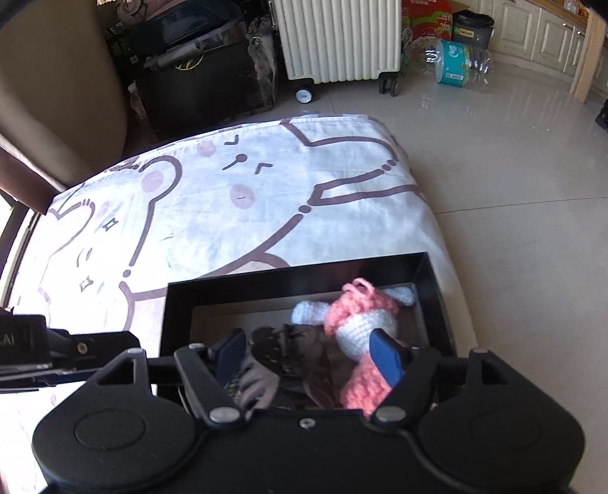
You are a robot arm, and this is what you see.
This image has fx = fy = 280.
### quick check: the spot at (x=118, y=182) or the spot at (x=212, y=408) closer to cam?
The spot at (x=212, y=408)

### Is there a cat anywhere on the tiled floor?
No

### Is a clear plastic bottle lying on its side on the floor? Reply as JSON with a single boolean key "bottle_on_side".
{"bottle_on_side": true}

### Where along the depth axis is the spot at (x=113, y=203), counting from the camera, in millimeters? Roughly is fine.
375 millimetres

### How much distance separates the camera from the spot at (x=100, y=185), in millimeters? Roughly is fine.
404 millimetres

### Which is the closer of the two, the spot at (x=149, y=74) or the black box @ (x=266, y=279)?
The black box @ (x=266, y=279)

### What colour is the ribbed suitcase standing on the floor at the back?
White

